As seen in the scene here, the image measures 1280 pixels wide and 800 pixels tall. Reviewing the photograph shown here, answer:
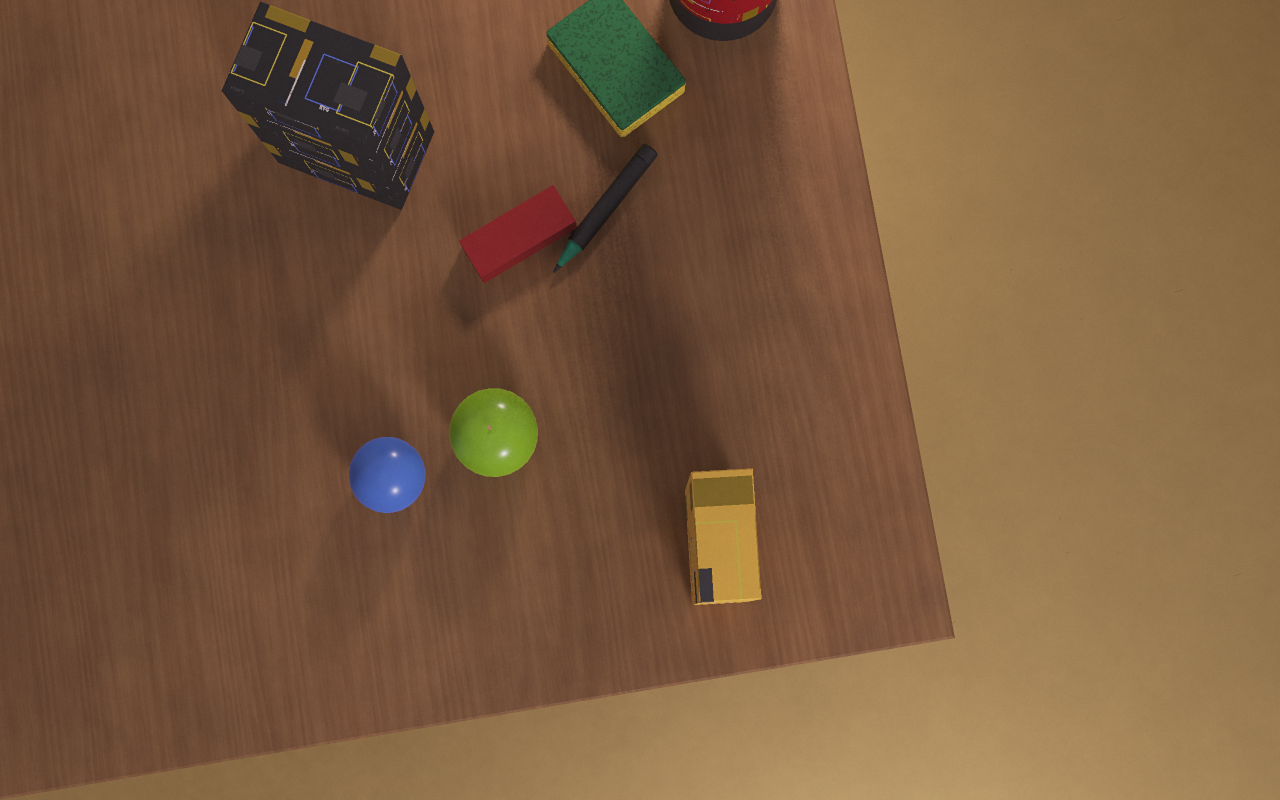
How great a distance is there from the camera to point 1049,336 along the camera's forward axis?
6.846 feet

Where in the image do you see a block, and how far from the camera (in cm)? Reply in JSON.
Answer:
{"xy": [518, 234], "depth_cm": 131.1}

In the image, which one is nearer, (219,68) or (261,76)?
(261,76)

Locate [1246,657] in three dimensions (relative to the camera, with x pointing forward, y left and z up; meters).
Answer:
(2.037, -0.719, -0.305)

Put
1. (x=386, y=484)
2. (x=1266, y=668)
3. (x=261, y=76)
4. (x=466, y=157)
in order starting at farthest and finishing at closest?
(x=1266, y=668), (x=466, y=157), (x=386, y=484), (x=261, y=76)

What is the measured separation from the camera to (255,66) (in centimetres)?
116.0

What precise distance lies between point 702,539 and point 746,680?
3.058 ft

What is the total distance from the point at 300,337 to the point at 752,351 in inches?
13.73

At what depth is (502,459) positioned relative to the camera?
4.133 ft

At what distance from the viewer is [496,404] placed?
1261 millimetres

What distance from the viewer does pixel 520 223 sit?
1.312m

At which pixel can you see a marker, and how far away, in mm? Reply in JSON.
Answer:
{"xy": [607, 203], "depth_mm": 1323}

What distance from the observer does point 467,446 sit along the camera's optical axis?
125.9cm

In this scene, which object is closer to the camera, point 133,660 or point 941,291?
point 133,660

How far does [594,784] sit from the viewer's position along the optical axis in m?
2.019

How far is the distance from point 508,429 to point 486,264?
0.449ft

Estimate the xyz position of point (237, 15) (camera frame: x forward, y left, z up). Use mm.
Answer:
(1358, 318, 304)

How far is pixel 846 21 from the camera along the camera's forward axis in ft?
7.013

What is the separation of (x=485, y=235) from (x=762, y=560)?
1.066 ft
